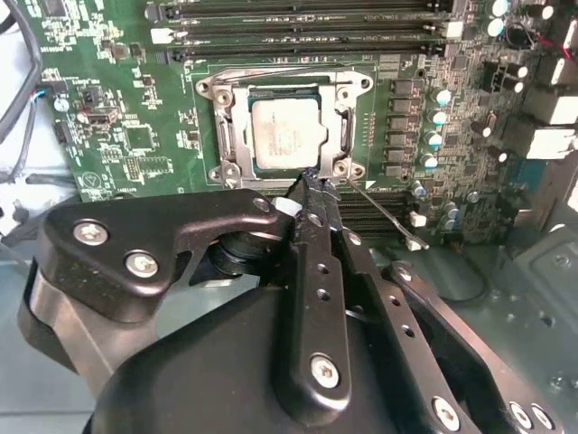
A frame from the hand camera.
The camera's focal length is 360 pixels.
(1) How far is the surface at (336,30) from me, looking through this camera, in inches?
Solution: approximately 7.5 in
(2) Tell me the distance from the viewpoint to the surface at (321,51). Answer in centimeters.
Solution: approximately 19.7 cm
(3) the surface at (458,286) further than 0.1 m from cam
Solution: yep
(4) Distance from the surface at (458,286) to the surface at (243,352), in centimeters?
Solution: approximately 20.7 cm
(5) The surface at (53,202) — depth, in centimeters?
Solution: approximately 26.8 cm
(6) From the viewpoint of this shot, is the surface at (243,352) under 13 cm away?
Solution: yep
